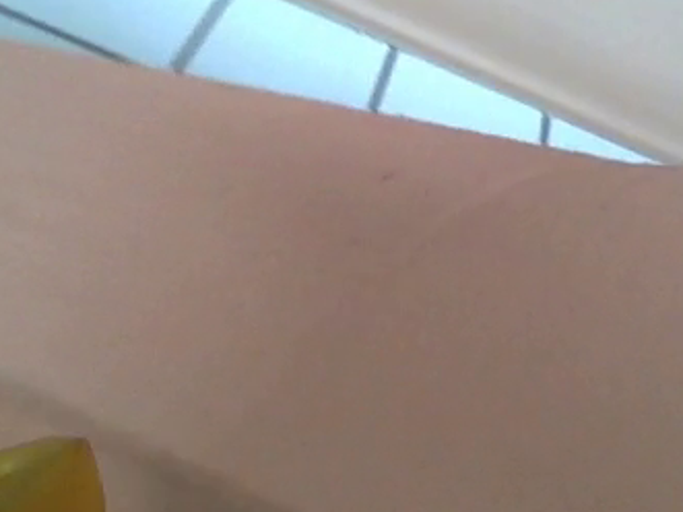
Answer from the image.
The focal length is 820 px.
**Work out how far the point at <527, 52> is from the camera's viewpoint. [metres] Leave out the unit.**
0.489

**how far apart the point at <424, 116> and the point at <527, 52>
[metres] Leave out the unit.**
0.096

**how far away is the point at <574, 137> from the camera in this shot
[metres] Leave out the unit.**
0.473

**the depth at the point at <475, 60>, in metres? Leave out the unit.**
0.490

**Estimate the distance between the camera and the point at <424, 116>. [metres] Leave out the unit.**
0.443

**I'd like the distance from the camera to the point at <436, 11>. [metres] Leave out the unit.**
0.486

